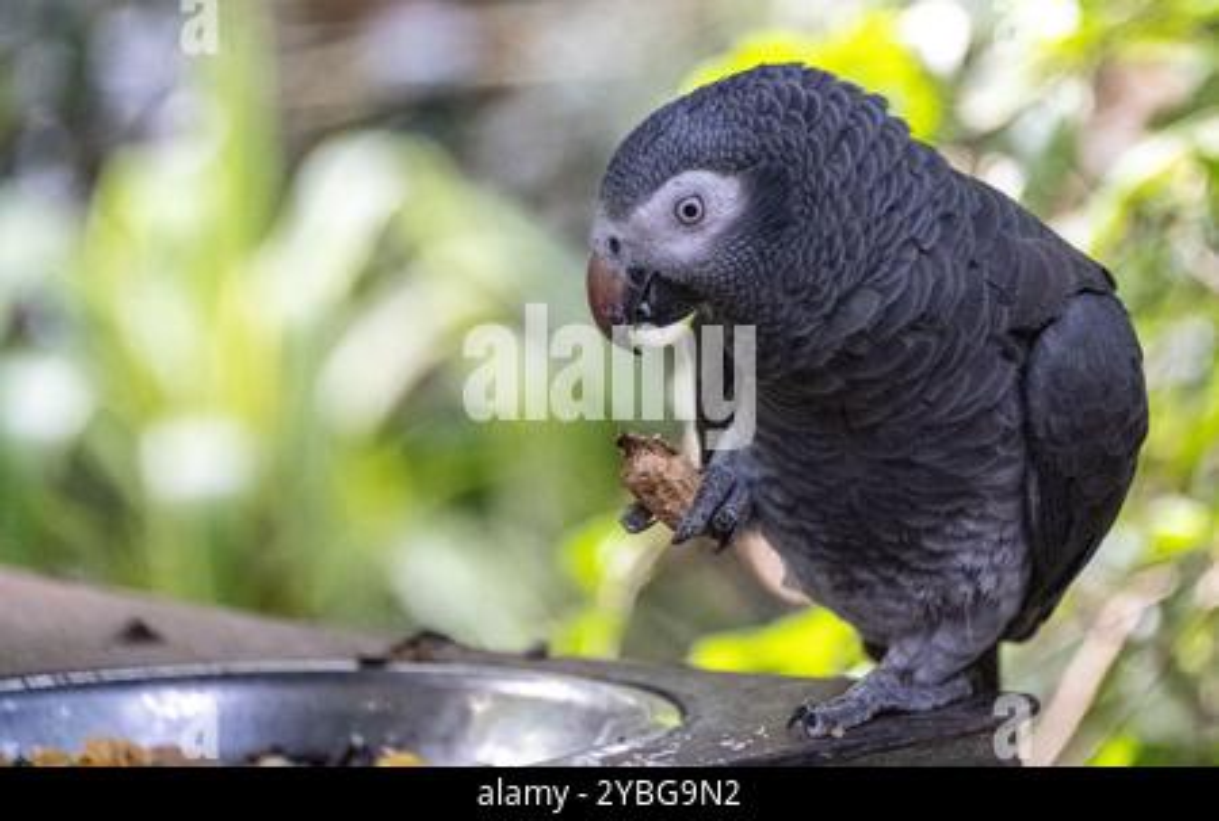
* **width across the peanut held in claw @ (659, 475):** 0.02 m
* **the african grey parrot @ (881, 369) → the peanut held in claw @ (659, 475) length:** 0.10 m
